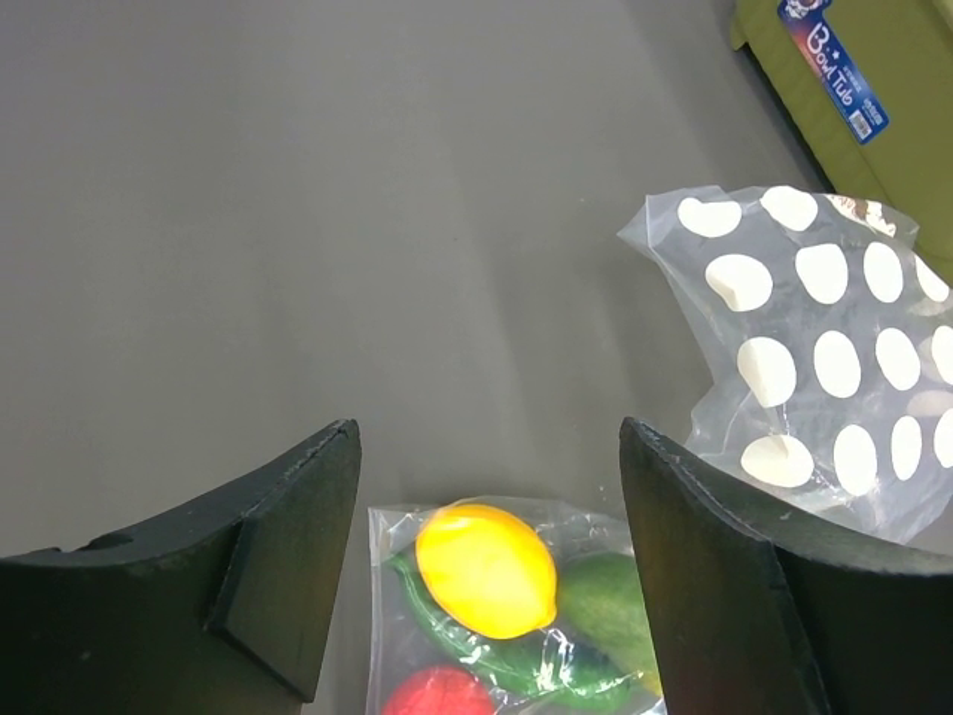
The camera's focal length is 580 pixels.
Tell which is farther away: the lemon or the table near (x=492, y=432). The table
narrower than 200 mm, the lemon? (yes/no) Yes
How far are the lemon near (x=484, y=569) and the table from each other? 99 mm
